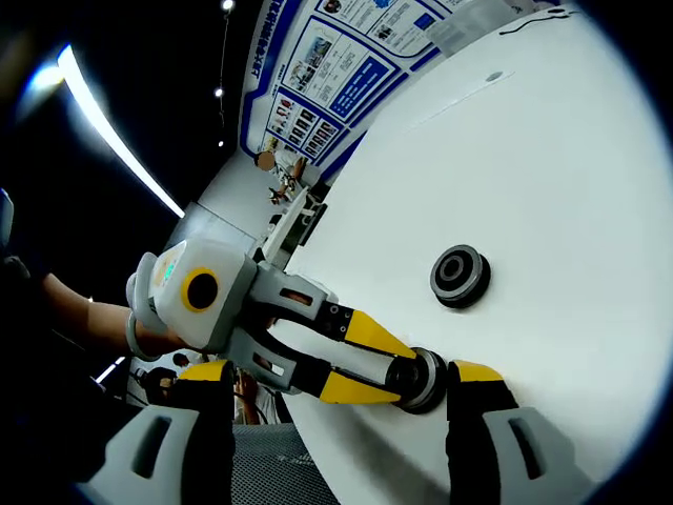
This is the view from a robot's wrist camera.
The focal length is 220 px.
I need to know: is the spot at pixel (407, 413) over 20 cm from the camera? Write 1 for yes and 0 for no. 0
what is distance of the spot at pixel (312, 196) to the camera
[centimeters] Digits only. 227.3
How far off is the spot at pixel (407, 413) from the spot at pixel (312, 196)? [centimeters] Digits only. 231.5
how far away is the spot at pixel (473, 145) from the spot at pixel (510, 280)
[centimeters] Digits only. 18.5
How far off is the spot at pixel (440, 424) from whoever took this picture? [centimeters] Digits only. 9.7
